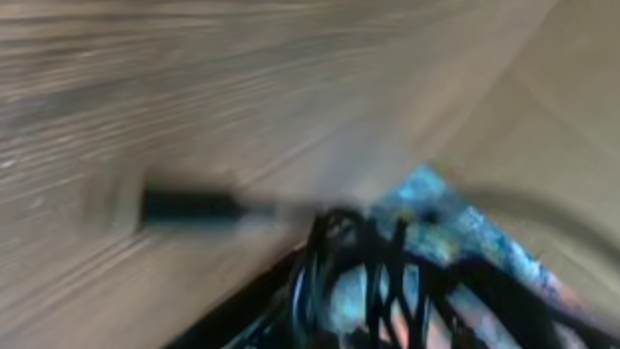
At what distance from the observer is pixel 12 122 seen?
0.173 m

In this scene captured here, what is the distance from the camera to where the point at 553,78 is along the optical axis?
0.924 m

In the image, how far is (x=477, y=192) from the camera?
41.18 inches

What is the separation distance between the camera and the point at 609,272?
97.6cm

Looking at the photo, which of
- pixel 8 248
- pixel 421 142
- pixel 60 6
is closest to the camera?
pixel 60 6

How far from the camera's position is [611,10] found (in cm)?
84.8

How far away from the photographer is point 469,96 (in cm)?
85.9

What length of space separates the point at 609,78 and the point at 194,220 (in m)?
0.746

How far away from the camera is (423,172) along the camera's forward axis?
1.085 meters

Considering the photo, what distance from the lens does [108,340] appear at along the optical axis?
37.3 cm

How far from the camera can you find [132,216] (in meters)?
0.277

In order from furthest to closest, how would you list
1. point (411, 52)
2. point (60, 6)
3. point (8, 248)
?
point (411, 52)
point (8, 248)
point (60, 6)

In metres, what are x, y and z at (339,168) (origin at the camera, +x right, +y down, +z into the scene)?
(0.026, -0.005, 0.527)

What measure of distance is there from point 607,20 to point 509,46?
0.175 metres

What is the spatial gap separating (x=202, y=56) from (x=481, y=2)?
0.334 metres

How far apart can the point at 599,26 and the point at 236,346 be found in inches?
26.17

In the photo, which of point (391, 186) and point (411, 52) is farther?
point (391, 186)

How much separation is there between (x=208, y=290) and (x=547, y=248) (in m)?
0.708

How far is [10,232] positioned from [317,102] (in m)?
0.179

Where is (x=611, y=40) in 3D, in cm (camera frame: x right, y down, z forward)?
(42.8, -18.9, 86.2)

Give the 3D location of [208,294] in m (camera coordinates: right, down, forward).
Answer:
(-0.070, 0.084, 0.482)

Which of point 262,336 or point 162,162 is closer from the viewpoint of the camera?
point 162,162
